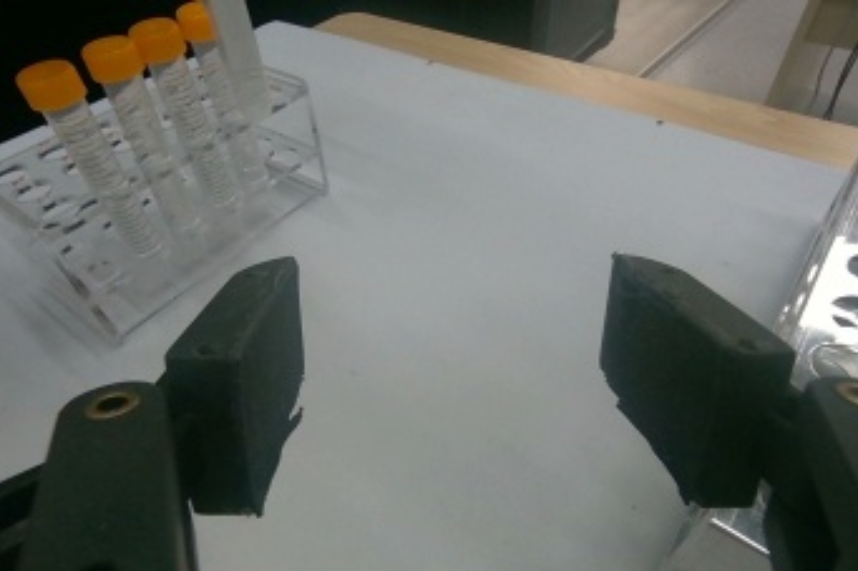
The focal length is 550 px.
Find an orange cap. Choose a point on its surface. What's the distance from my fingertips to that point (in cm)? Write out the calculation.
Where the fingertips would meet: pixel (457, 333), depth ~ 11.2 cm
Orange cap: pixel (49, 84), depth ~ 20.2 cm
Ahead = object depth - fingertip depth = 20.2 - 11.2 = 9.0 cm
Right of the fingertips ~ -14.5 cm
Down from the fingertips ~ -8.8 cm
Straight-line distance = sqrt(ahead**2 + right**2 + down**2) = sqrt(9.0**2 + (-14.5)**2 + (-8.8)**2) = 19.2 cm
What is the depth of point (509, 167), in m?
0.354
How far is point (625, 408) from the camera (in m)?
0.098
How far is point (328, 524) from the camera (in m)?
0.203
